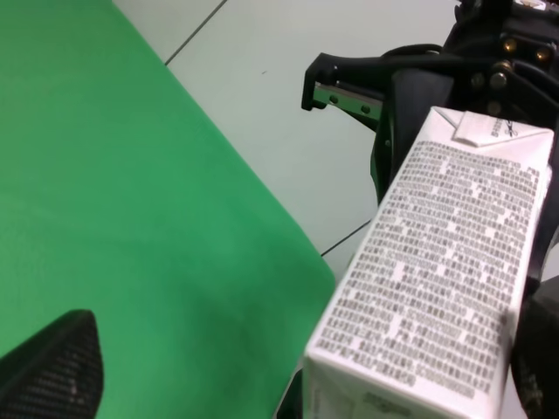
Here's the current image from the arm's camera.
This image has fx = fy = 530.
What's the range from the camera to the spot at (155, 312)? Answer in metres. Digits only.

0.474

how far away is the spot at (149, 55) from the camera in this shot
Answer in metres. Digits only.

0.745

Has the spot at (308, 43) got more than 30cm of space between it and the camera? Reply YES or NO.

YES

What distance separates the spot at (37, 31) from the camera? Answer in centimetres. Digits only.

58.5

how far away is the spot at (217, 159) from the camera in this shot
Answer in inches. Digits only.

28.1

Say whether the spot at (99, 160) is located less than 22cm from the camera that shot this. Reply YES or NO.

NO

